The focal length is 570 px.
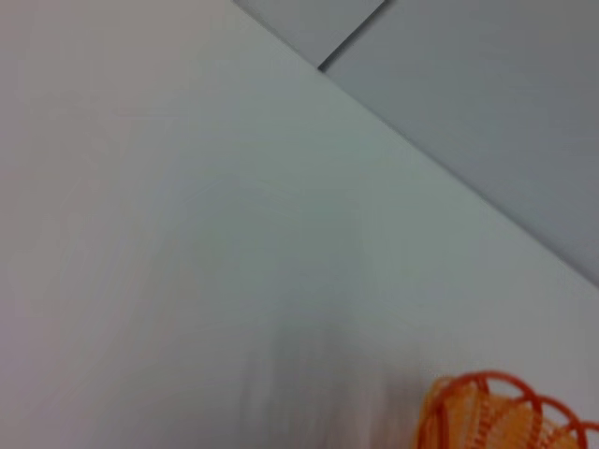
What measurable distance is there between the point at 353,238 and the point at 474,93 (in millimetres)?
154

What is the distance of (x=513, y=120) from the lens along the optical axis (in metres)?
0.395

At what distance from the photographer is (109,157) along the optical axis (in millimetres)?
216

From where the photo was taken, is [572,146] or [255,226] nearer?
[255,226]

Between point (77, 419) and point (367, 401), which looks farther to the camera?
point (367, 401)

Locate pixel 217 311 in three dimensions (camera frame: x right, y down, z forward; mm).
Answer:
(-28, 32, 214)

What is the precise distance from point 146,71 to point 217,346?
126mm

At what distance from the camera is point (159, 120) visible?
0.797ft

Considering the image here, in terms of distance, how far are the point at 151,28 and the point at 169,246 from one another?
0.381ft

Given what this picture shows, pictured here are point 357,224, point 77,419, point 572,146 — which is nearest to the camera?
point 77,419

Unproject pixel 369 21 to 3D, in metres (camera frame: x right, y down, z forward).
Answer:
(0.044, -0.120, 0.336)

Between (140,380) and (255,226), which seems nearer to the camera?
(140,380)

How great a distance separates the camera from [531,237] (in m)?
0.470

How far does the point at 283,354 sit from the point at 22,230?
0.105 metres

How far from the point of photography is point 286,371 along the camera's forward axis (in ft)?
0.730

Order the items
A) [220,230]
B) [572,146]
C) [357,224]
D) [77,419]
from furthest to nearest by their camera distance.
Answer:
[572,146]
[357,224]
[220,230]
[77,419]

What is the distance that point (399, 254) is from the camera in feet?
1.051

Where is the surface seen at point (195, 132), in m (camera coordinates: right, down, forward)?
(-0.044, -0.042, 0.255)

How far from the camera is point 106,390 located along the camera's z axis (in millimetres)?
172

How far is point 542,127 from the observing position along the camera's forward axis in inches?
15.64

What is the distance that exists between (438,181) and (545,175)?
3.54 inches

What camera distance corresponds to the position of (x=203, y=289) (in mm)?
215

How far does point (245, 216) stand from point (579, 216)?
0.326m
